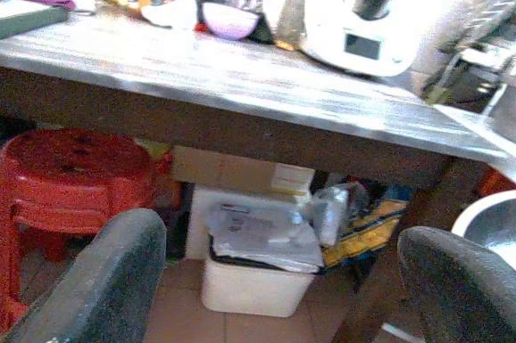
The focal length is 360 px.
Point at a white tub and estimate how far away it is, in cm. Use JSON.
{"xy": [256, 280], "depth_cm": 98.2}
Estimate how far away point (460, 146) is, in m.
0.55
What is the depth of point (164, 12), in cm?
85.4
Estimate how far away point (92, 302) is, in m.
0.06
